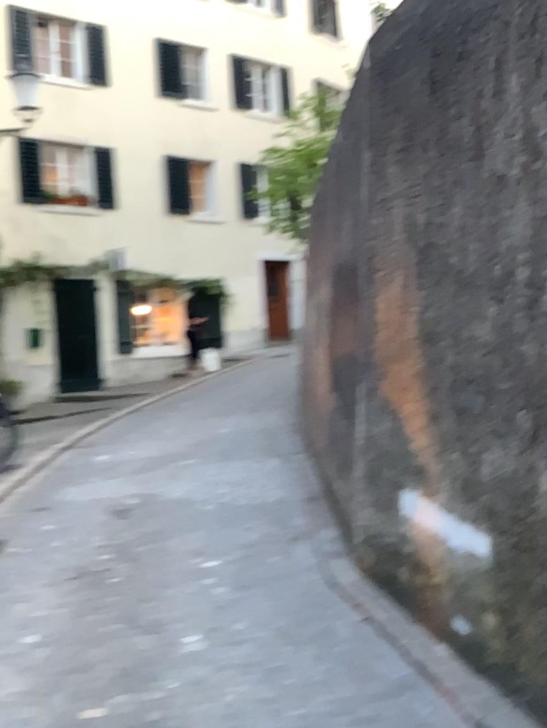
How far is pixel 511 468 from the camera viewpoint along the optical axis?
11.2 ft

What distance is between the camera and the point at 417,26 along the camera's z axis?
447cm

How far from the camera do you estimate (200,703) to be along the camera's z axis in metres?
3.72

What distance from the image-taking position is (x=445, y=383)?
4.04 metres

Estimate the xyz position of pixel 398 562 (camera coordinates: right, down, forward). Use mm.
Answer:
(551, 870, 4510)

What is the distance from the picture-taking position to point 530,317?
3.31 meters

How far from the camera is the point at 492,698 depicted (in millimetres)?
3473

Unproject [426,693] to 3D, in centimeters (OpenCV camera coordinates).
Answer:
(55, 117, 368)

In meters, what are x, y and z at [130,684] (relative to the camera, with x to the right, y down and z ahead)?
(-0.54, 1.20, 3.94)

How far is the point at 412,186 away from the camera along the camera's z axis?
437cm

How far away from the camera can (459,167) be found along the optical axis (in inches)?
153

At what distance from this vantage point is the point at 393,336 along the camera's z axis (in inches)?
181
